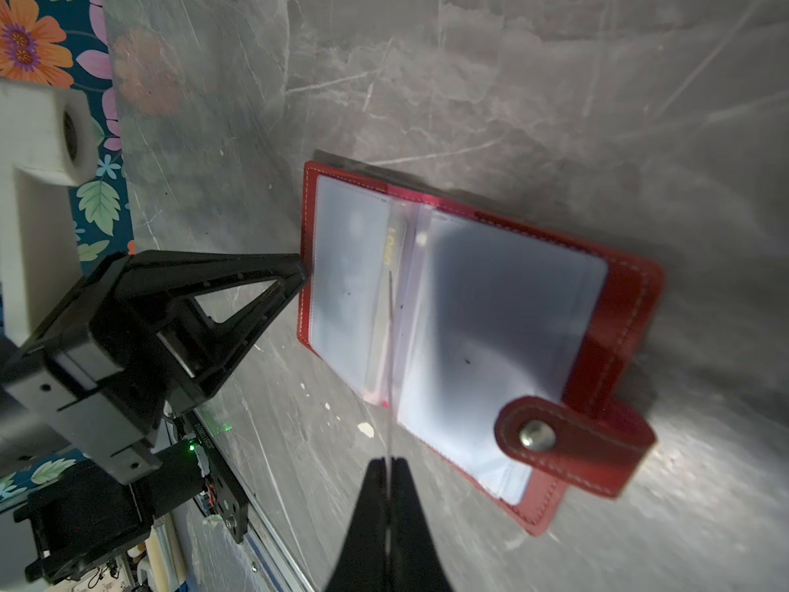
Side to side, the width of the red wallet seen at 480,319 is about 9.7 cm.
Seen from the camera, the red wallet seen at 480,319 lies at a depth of 12.1 cm.
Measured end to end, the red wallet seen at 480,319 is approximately 16.1 cm.
